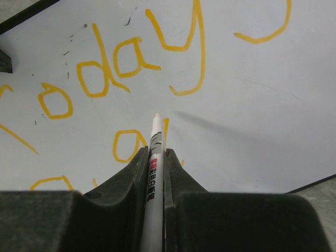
| the surface at (106, 207) depth | 4.3 cm |
| depth of the board seen at (281, 104) | 21.6 cm |
| the white marker seen at (154, 142) depth | 14.8 cm |
| farther object (the surface at (188, 233) | the surface at (65, 145)) | the surface at (65, 145) |
| the board seen at (281, 104) → the surface at (188, 233) length | 21.4 cm |
